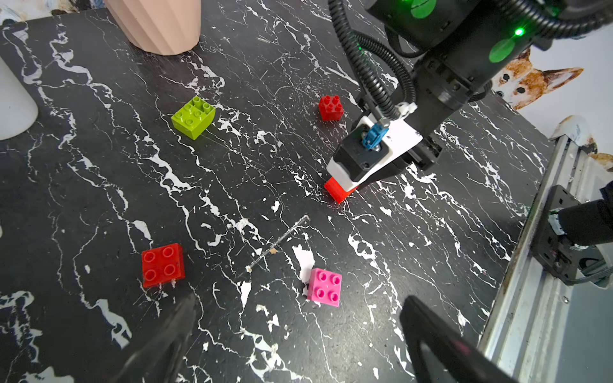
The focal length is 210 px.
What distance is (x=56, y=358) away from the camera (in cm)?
18.0

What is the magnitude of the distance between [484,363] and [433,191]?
13.48 inches

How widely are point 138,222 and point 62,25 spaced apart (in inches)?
12.36

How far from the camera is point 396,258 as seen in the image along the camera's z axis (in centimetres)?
29.3

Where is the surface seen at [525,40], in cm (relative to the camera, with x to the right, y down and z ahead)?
(15.2, -9.2, 14.3)

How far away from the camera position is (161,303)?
21.3 centimetres

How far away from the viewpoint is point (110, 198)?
23.7 centimetres

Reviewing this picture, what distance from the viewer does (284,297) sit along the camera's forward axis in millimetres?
241

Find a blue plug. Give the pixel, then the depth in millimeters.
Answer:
(374,134), 197 millimeters

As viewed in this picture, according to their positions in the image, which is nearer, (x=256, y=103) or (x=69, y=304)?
(x=69, y=304)

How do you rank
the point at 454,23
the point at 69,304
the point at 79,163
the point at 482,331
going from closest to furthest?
the point at 454,23, the point at 69,304, the point at 79,163, the point at 482,331

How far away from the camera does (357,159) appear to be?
0.206m

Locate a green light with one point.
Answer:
[519,32]

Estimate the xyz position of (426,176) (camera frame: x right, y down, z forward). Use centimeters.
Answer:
(21.7, -1.8, 36.7)

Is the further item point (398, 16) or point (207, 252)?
point (207, 252)

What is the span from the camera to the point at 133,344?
196 mm

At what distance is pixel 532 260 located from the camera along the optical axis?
35.2cm

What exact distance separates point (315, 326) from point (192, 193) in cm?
20.3

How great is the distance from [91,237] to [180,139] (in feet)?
0.451
